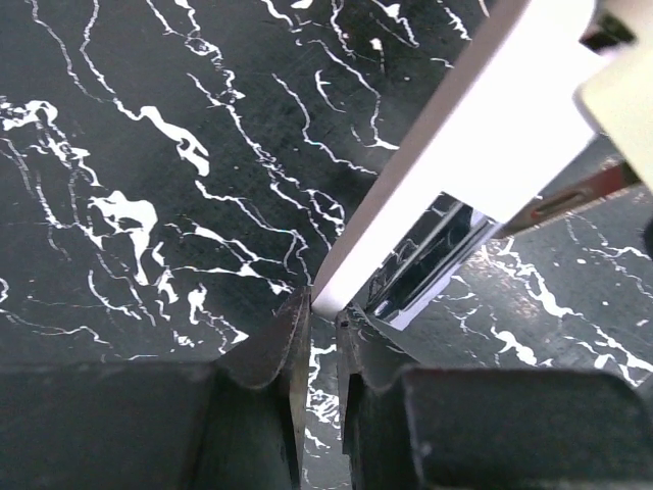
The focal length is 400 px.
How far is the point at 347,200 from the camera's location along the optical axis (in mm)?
232

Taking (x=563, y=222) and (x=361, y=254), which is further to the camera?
(x=563, y=222)

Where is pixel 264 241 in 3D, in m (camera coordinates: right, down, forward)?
(-0.037, -0.004, 0.233)

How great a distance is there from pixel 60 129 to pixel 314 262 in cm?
16.6

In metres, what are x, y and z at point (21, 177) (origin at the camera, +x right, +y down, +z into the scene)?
(-0.178, -0.042, 0.229)

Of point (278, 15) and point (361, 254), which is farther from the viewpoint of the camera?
point (278, 15)

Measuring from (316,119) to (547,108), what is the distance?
0.545 feet

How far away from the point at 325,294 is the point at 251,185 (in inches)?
4.91

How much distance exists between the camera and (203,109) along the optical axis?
228mm

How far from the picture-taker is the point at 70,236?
9.10 inches

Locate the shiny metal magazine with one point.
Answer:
(429, 271)

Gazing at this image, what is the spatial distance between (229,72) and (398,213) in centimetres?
17.5

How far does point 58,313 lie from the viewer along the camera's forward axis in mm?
234

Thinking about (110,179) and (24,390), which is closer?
(24,390)

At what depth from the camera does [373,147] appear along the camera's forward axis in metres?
0.23

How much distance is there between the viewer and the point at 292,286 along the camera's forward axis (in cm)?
23.5

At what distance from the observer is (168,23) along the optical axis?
22.4cm

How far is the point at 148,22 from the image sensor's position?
0.22 meters
